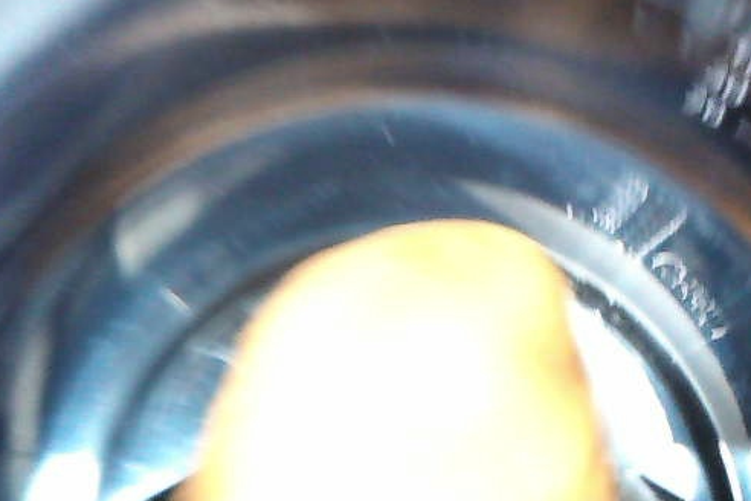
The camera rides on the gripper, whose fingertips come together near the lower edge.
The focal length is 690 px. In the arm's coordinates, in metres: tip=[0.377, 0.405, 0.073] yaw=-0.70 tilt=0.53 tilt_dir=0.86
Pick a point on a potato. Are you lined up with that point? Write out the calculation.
Potato: at (383, 477)
Spot straight below the gripper: (417, 485)
Offset right in the picture ≈ -0.004 m
Offset up in the picture ≈ 0.002 m
Picture right, in the arm's axes = (cos(yaw), sin(yaw)) = (cos(-0.70), sin(-0.70)) = (0.765, -0.644)
Picture up, in the arm's axes = (-sin(yaw), cos(yaw)) = (0.644, 0.765)
Move = offset right × picture right + offset up × picture up = -0.004 × (0.765, -0.644) + 0.002 × (0.644, 0.765) = (-0.002, 0.004) m
New position = tip + move = (0.377, 0.405) + (-0.002, 0.004) = (0.375, 0.409) m
Length of the move = √((-0.002)² + 0.004²) = 0.004 m
Lined up (within 0.02 m)? 0.004 < 0.02, so yes
